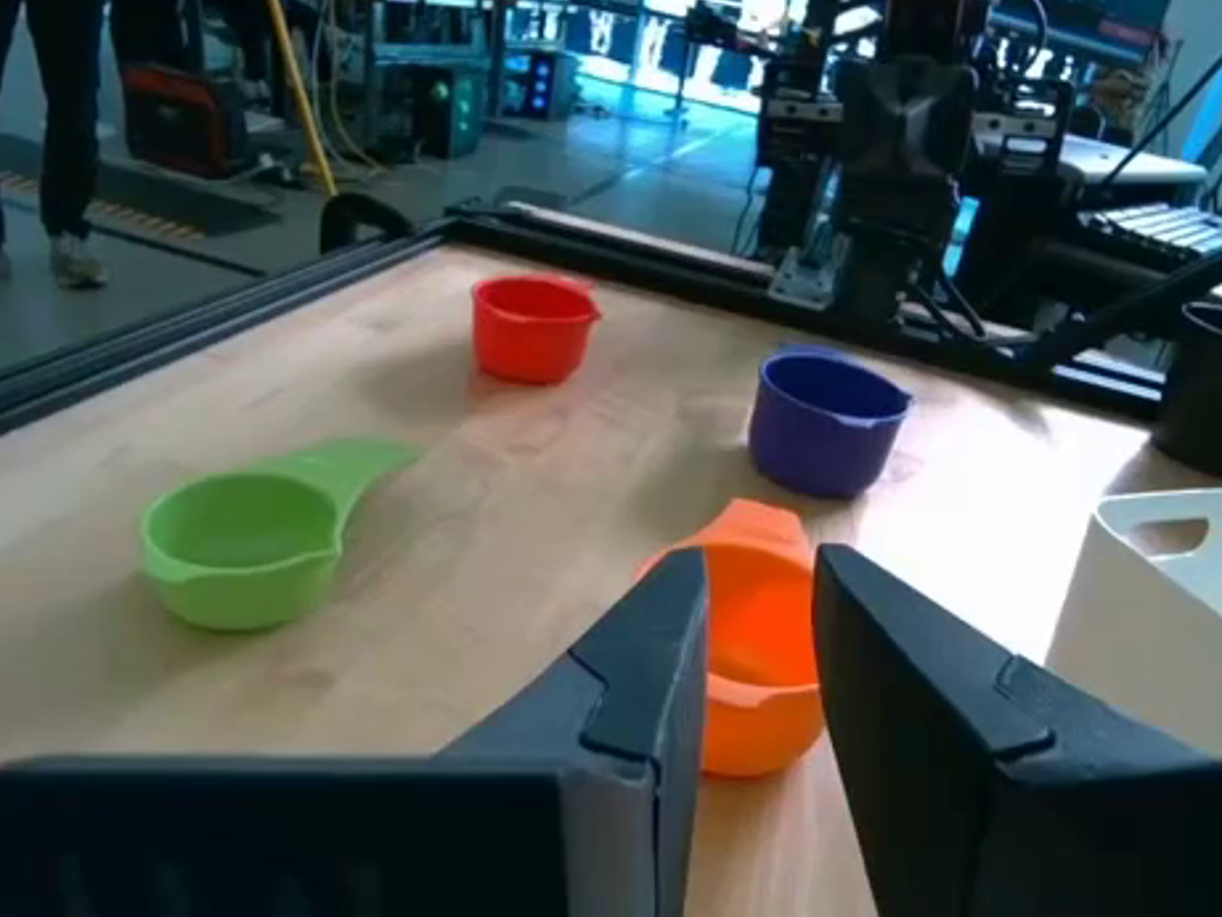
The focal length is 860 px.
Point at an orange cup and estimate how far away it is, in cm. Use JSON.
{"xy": [764, 719], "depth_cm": 25.9}
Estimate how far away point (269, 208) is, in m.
3.133
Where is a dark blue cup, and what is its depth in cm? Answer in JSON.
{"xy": [828, 414], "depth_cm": 43.8}
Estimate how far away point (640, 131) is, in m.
4.325
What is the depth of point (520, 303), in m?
0.542
